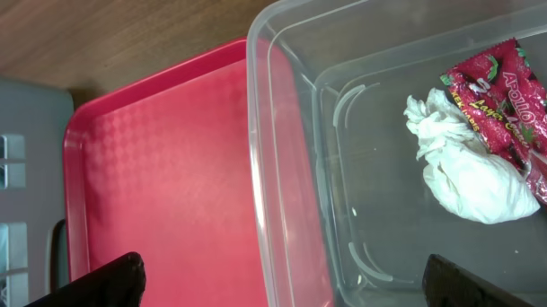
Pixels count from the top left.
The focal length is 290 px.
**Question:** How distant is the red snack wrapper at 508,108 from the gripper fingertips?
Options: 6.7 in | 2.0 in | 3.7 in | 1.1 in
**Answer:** 6.7 in

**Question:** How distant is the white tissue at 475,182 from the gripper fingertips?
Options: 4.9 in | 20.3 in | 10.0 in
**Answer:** 4.9 in

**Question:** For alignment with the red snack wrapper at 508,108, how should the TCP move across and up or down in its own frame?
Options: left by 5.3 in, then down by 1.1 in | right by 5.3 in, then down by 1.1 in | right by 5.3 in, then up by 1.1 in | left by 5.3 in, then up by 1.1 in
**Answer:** right by 5.3 in, then up by 1.1 in

